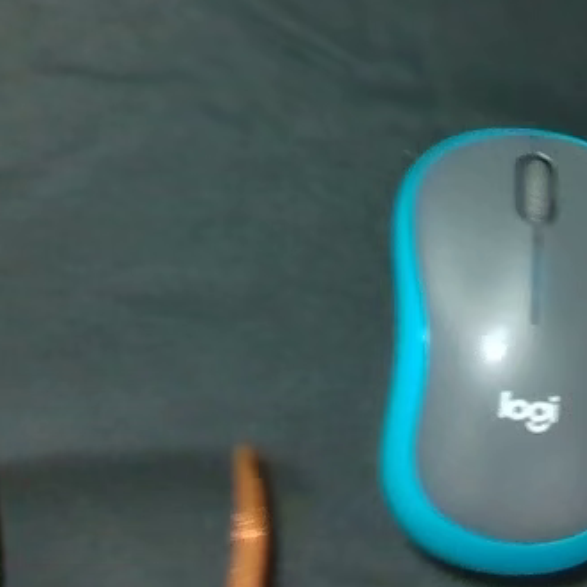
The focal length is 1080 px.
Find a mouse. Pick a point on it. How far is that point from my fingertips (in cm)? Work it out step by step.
Where the fingertips would meet: pixel (397, 494), depth ≈ 12.0 cm
Mouse: pixel (525, 229), depth ≈ 22.1 cm
Ahead = object depth − fingertip depth = 22.1 − 12.0 = 10.1 cm
Right of the fingertips ≈ 2.8 cm
Down from the fingertips ≈ -2.9 cm
Distance = √(ahead² + right² + down²) = √(10.1² + 2.8² + (-2.9)²) = 10.9 cm
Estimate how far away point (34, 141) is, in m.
0.251
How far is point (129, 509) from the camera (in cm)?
23.4
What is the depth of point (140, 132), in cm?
25.2
